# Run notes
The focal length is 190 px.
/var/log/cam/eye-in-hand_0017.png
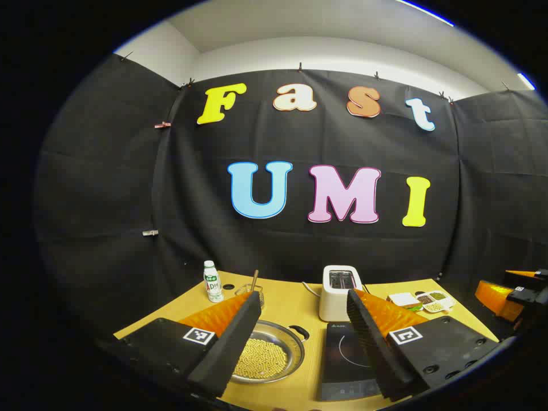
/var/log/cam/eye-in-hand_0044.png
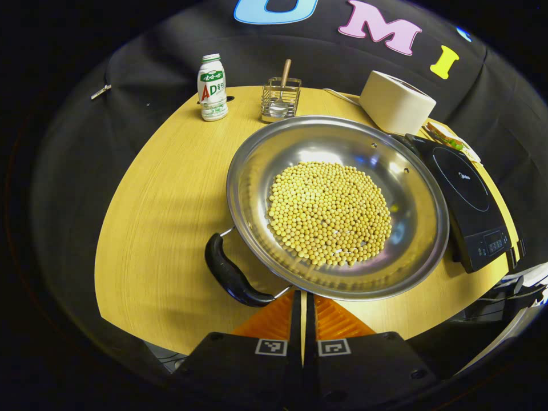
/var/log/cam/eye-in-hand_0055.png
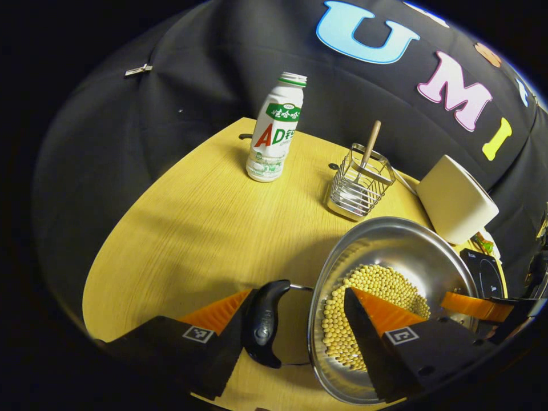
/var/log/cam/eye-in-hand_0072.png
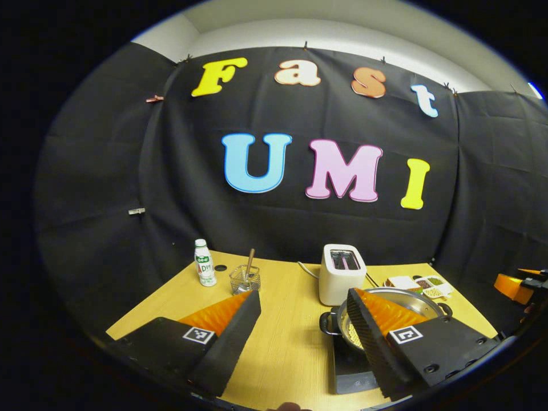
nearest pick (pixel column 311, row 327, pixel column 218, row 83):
pixel column 311, row 327
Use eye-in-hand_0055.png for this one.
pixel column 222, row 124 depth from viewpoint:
559 millimetres
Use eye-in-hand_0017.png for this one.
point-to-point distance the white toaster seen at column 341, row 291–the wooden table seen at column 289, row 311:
254 millimetres
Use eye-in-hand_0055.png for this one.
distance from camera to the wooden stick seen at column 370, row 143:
275 millimetres
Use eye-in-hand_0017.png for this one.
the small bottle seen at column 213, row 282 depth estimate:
620 millimetres
